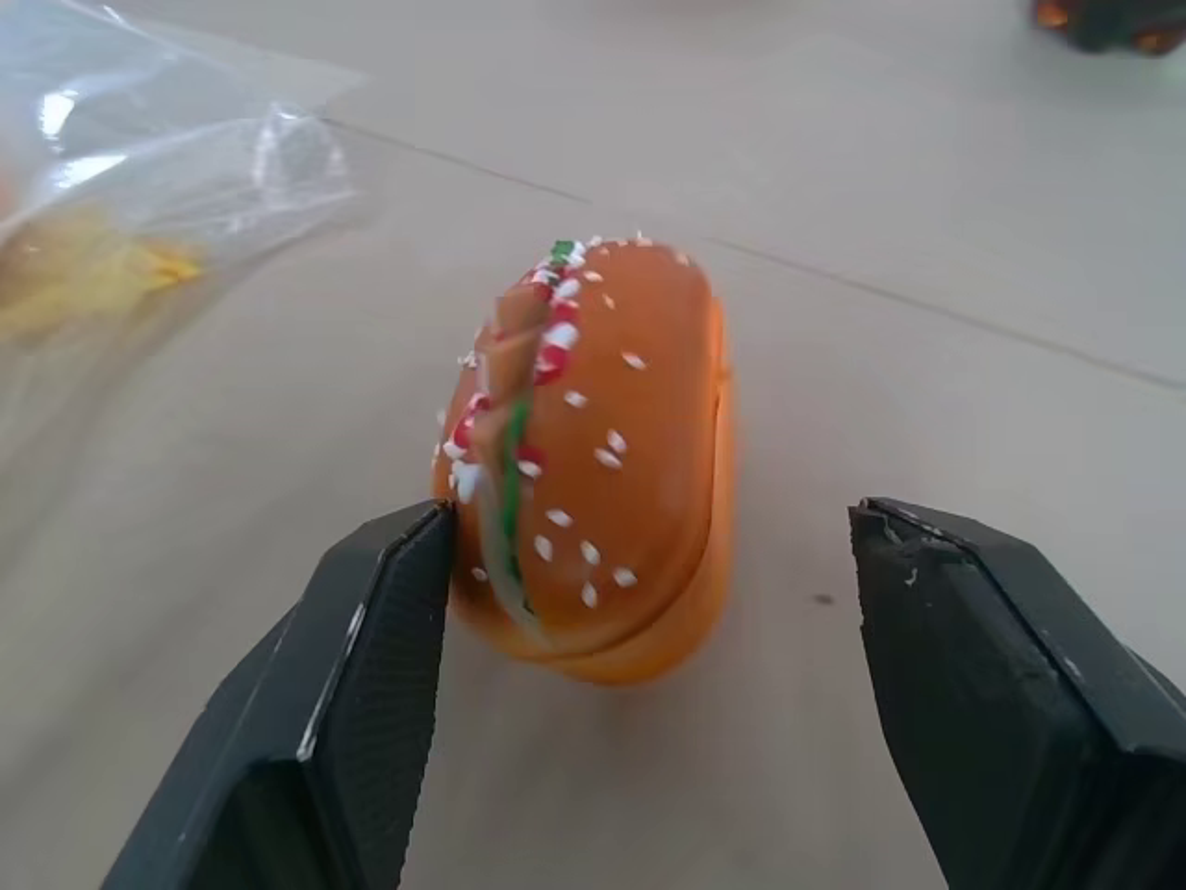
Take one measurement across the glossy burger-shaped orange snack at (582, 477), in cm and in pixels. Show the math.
True span ≈ 6.5 cm
Endpoints: (582, 241), (582, 679)
Span in pixels = 679 - 241 = 438 px
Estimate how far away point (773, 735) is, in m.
0.097
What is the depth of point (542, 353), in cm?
9.7
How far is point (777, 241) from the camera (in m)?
0.197
